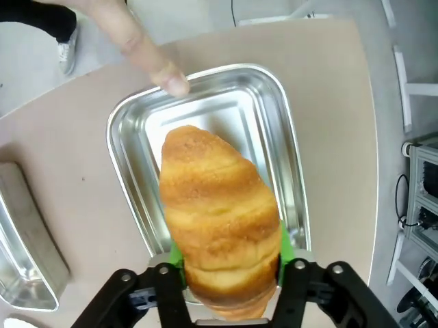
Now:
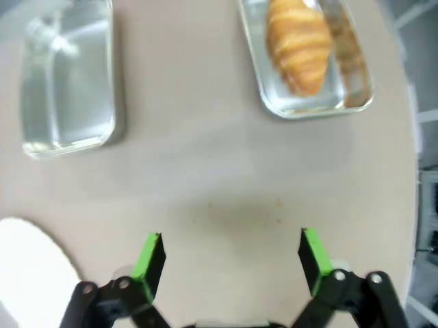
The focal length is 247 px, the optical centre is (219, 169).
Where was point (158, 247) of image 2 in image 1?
on the gripper
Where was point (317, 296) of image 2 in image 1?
on the gripper
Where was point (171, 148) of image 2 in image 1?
hidden
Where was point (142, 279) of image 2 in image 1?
on the gripper
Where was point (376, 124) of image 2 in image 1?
[325, 242]
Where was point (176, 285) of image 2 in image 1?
out of view
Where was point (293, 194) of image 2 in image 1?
hidden
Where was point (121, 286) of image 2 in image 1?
on the gripper
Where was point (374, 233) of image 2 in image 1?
[316, 319]
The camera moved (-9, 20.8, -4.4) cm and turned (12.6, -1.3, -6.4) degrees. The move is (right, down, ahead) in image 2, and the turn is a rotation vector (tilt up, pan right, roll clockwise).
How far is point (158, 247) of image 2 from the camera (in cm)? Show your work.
Same point in image 1: it moves with the camera, so can't triangulate
Estimated depth ≈ 12.9 cm
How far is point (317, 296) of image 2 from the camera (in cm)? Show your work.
Same point in image 1: it moves with the camera, so can't triangulate
Estimated depth ≈ 8.0 cm
